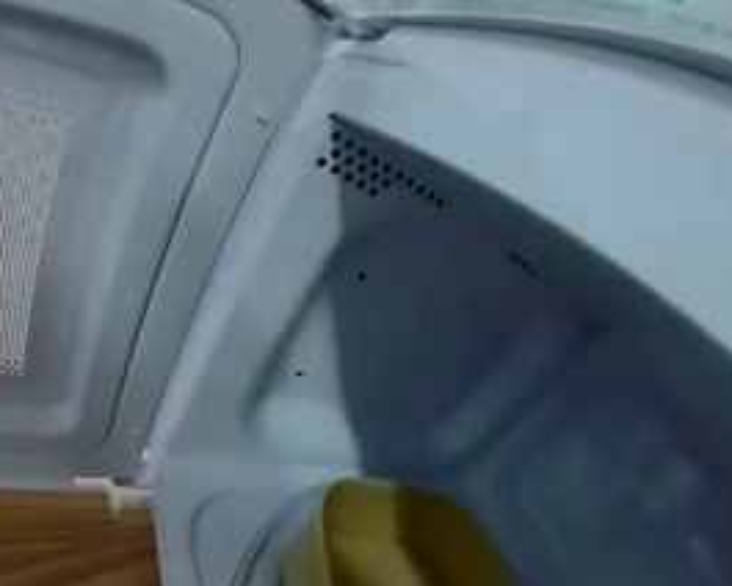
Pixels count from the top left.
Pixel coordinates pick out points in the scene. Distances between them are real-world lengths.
Please give distance of the spot at column 614, row 131 from the spot at column 189, row 532.
Answer:
23.0 cm.
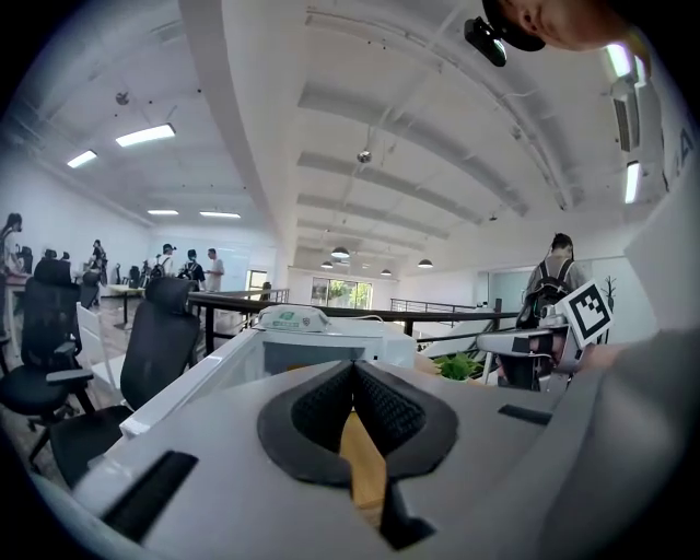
Please give distance of the spot at column 489, row 225 from the spot at column 241, row 302.
Answer:
629.9 cm.
